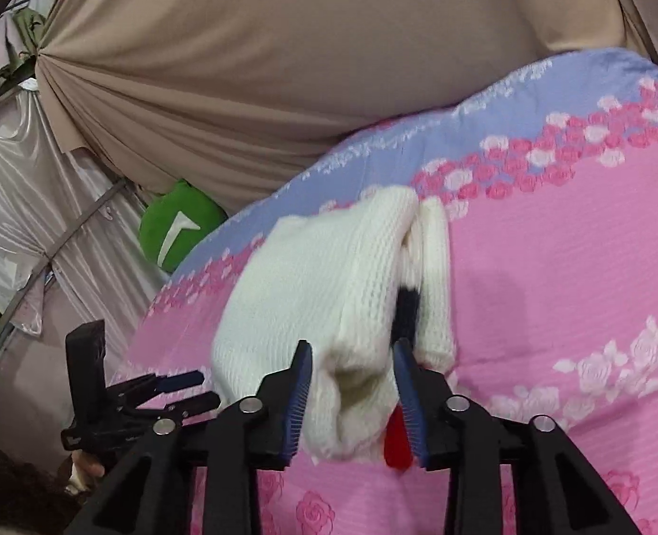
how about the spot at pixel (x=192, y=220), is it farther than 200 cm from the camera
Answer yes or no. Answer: no
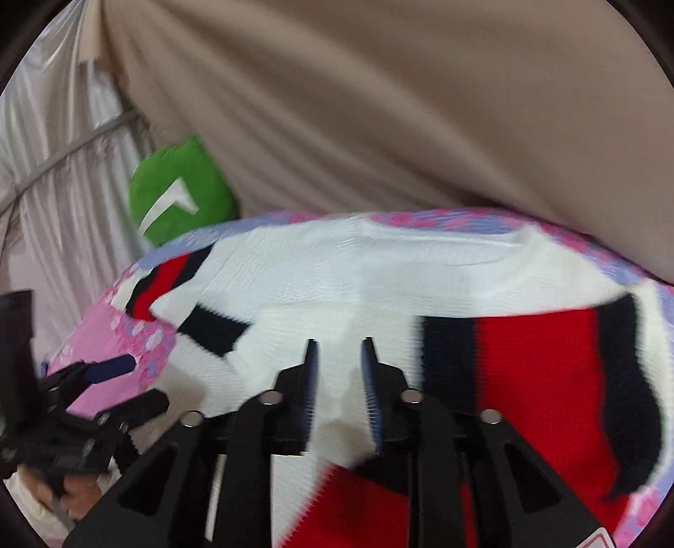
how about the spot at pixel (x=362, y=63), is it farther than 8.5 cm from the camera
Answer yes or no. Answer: yes
